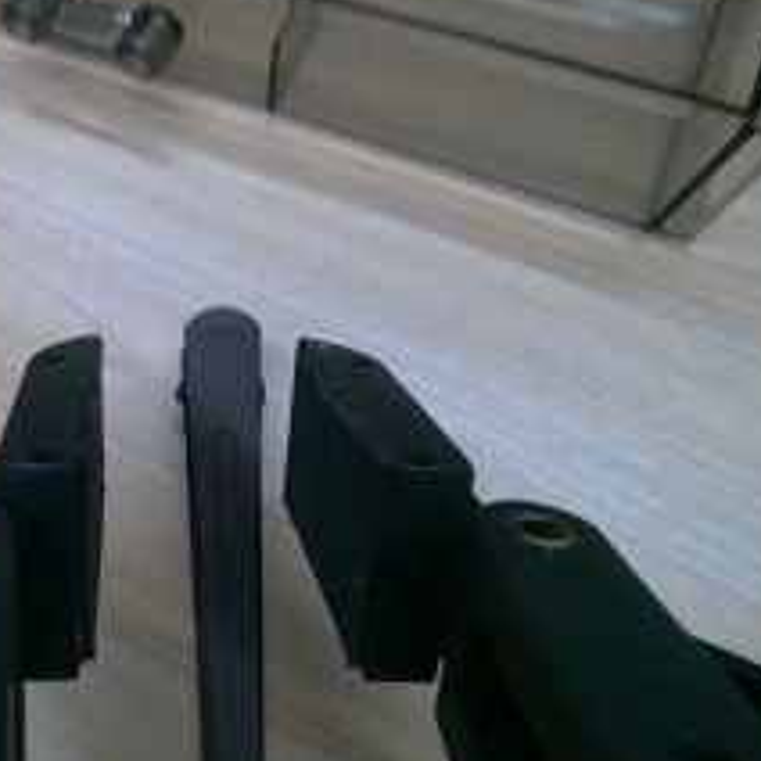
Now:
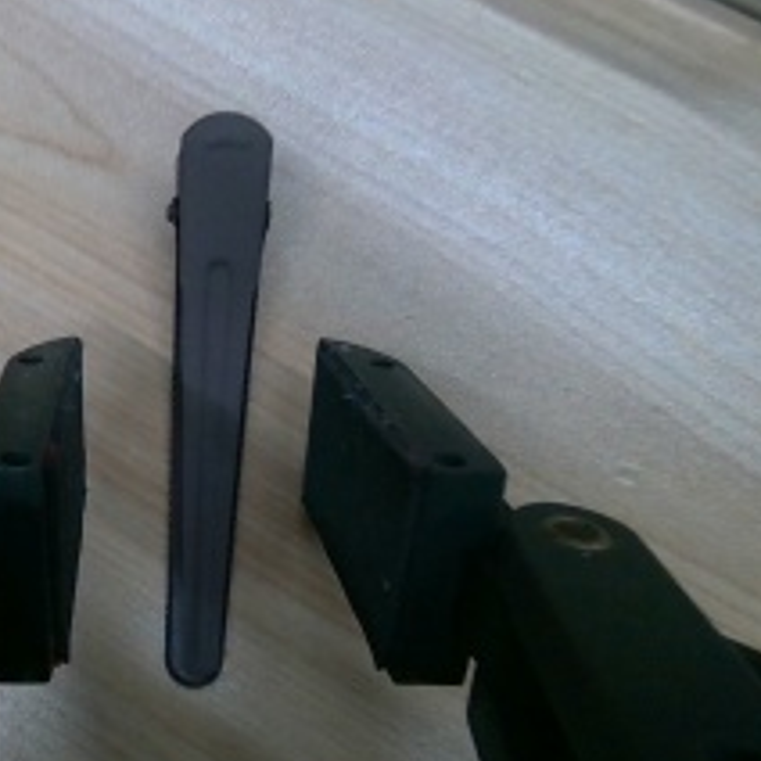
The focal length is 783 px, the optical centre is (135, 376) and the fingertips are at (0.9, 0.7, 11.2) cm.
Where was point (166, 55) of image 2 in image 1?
[166, 277]
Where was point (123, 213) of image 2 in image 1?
[138, 402]
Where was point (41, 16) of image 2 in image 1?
[62, 254]
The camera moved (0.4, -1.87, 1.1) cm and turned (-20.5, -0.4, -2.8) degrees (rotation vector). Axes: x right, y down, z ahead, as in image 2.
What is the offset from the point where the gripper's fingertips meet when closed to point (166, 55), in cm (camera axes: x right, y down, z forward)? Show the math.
Same point in image 1: (166, 277)
Lens distortion: small
With the camera's turn undone = (166, 277) rotated by (20.5, 0.4, 2.8) degrees = (188, -33)
Disparity in y = -33 - 55 = -88 px
Pixels from centre = -33 - 376 = -409 px
Depth = (focal length * move down - pixels from centre * move ahead) / disparity = (783 * (-1.87) - (-409) * 1.1) / (-88) = (-1464.21 - (-449.9)) / (-88) = -1014.31 / (-88) = 11.5 cm
Right of the camera = (x - centre x) * depth / focal length = (166 - 135) * 11.5 / 783 = 0.5 cm
Down from the camera = (y - centre y) * depth / focal length = (55 - 376) * 11.5 / 783 = -4.7 cm
From the fingertips = (right, down, depth) - fingertips = (0.5, -4.7, 11.5) - (0.9, 0.7, 11.2) = (-0.4, -5.4, 0.3) cm
Is that point where the fingertips would close? no
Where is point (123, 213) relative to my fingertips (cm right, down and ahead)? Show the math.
Same point in image 1: (138, 402)
Lens distortion: small
With the camera's turn undone = (138, 402) rotated by (20.5, 0.4, 2.8) degrees = (150, 113)
Disparity in y = 113 - 213 = -100 px
Pixels from centre = 113 - 376 = -263 px
Depth = (focal length * move down - pixels from centre * move ahead) / disparity = (783 * (-1.87) - (-263) * 1.1) / (-100) = (-1464.21 - (-289.3)) / (-100) = -1174.91 / (-100) = 11.7 cm
Right of the camera = (x - centre x) * depth / focal length = (123 - 135) * 11.7 / 783 = -0.2 cm
Down from the camera = (y - centre y) * depth / focal length = (213 - 376) * 11.7 / 783 = -2.4 cm
From the fingertips = (right, down, depth) - fingertips = (-0.2, -2.4, 11.7) - (0.9, 0.7, 11.2) = (-1.1, -3.1, 0.5) cm
Is that point where the fingertips would close? no
